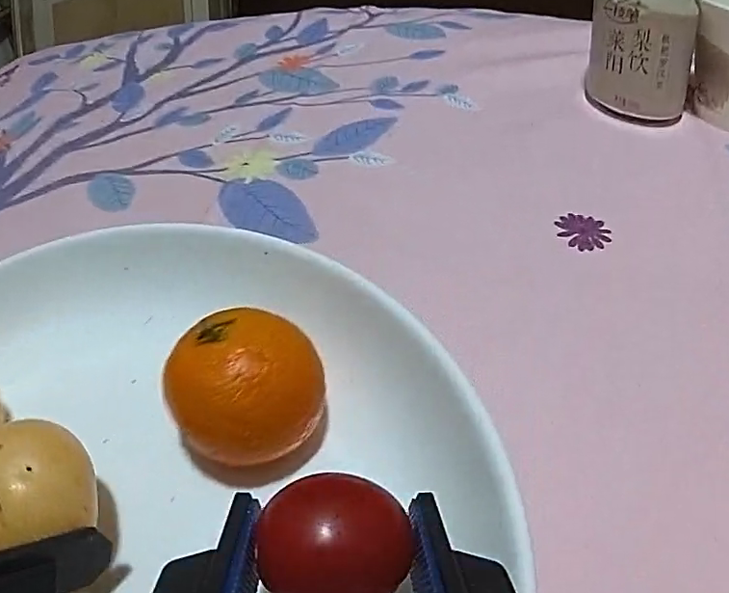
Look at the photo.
- quick q: pixel (457, 394) farther from cam than pixel (95, 249)? Return a boolean.
- false
- Pixel (18, 555) vs pixel (457, 200): is the first one nearer the camera? Return a boolean.
- true
- Compared with pixel (245, 159), is pixel (414, 542) farther from the camera? Return a boolean.
- false
- Looking at this photo, what's the depth of pixel (30, 385)?
- 19.7 cm
